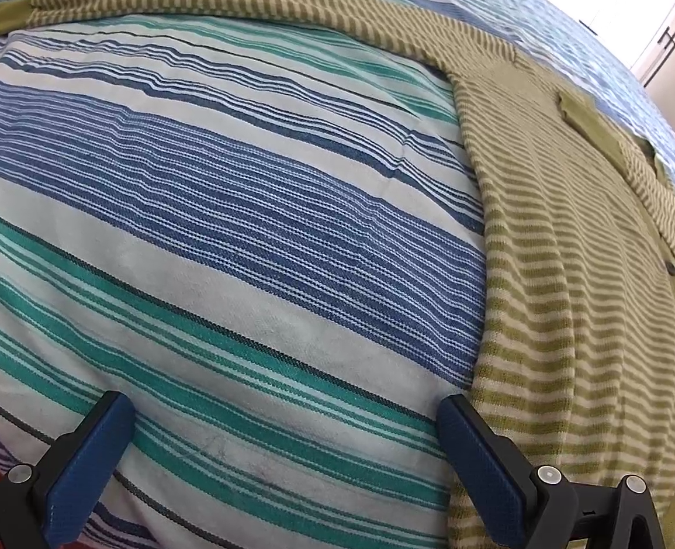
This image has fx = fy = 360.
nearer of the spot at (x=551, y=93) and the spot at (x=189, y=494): spot at (x=189, y=494)
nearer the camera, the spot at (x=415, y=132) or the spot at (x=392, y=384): spot at (x=392, y=384)
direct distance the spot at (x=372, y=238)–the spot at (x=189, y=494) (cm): 10.5
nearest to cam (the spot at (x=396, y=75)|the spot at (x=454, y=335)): spot at (x=454, y=335)
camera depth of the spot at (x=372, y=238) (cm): 13.0
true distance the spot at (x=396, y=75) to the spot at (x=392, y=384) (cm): 18.3
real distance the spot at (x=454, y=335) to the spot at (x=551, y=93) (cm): 33.9
